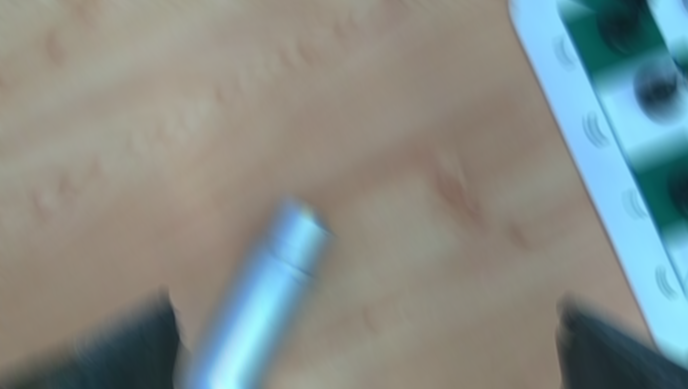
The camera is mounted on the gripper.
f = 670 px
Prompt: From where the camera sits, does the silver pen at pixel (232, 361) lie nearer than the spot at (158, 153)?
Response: Yes.

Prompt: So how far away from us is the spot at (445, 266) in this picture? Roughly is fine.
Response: 12 inches.

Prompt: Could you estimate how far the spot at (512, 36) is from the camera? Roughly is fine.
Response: 12 inches.

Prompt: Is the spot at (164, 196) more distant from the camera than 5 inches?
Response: Yes.

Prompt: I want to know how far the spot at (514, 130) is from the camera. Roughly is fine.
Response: 12 inches.

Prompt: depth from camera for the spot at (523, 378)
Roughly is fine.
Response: 11 inches.

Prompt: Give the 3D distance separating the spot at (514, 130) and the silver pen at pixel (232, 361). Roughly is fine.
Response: 6 inches.

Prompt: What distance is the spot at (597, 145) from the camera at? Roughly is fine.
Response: 11 inches.

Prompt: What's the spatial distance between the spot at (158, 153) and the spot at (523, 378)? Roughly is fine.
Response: 8 inches.

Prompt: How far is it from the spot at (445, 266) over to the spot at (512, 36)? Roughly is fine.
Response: 4 inches.

